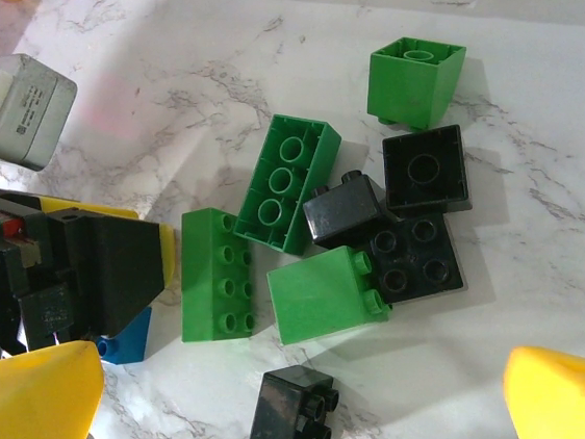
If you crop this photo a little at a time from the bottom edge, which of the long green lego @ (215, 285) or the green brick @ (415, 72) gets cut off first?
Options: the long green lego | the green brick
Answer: the long green lego
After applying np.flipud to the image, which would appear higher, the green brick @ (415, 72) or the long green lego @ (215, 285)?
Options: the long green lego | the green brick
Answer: the long green lego
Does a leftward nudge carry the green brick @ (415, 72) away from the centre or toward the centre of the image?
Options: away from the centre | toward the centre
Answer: toward the centre
